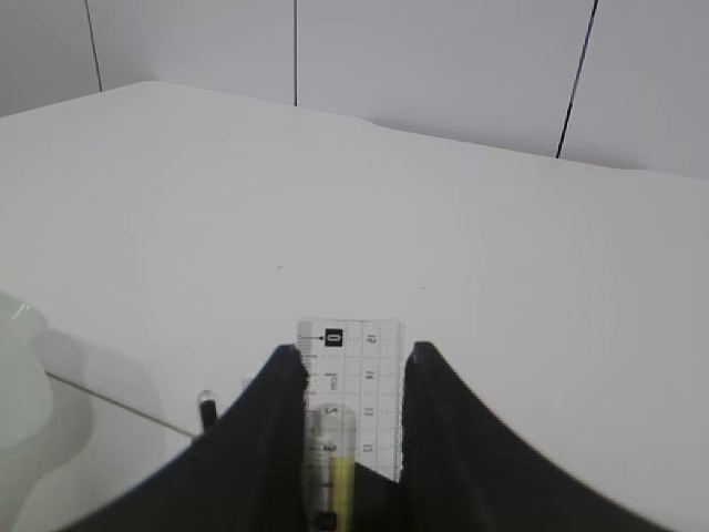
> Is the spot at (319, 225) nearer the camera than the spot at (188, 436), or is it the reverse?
spot at (188, 436)
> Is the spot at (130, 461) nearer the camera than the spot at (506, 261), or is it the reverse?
spot at (130, 461)
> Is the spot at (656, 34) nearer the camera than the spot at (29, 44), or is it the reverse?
spot at (656, 34)
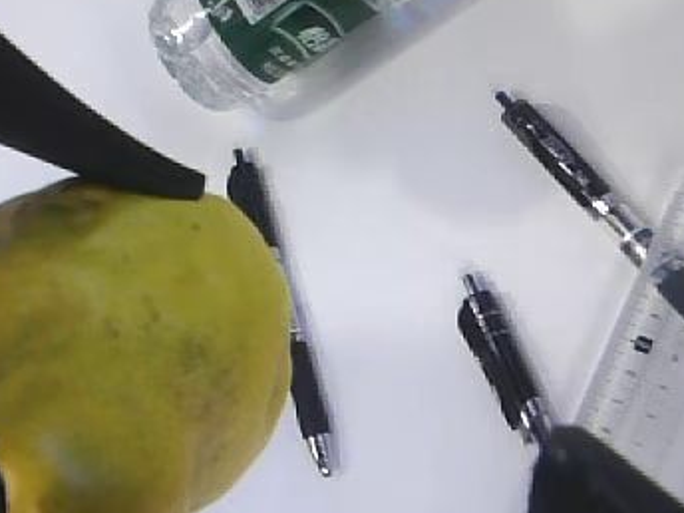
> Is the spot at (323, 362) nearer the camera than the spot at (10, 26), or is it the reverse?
spot at (323, 362)
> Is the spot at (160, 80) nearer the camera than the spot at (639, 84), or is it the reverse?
spot at (639, 84)
